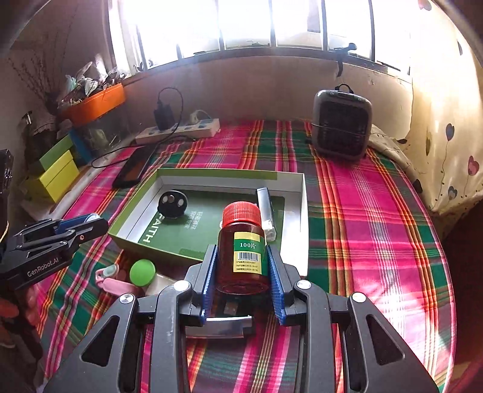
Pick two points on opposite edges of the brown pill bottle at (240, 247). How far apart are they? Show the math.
Physical size ≈ 2.8 cm
Edge pixels: (217, 248), (265, 247)
Apparent size = √((265 - 217)² + (248 - 247)²) = 48 px
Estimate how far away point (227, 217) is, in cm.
12.1
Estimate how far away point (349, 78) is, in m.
0.345
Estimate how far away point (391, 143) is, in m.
0.350
